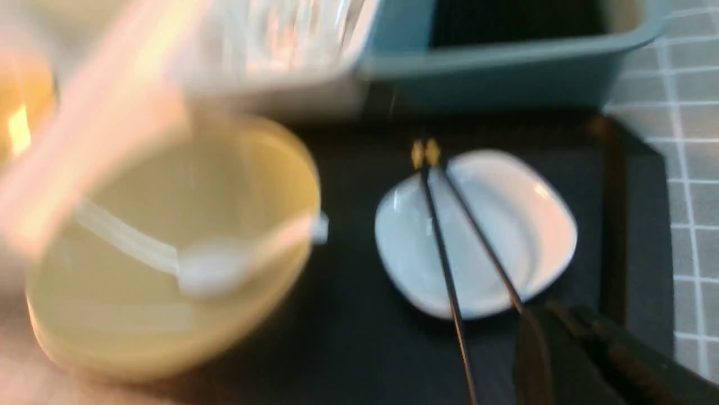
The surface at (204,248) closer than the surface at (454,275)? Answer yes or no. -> no
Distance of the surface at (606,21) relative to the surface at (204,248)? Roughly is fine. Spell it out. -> thirty-seven centimetres
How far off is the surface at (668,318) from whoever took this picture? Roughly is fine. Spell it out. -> twenty-eight centimetres
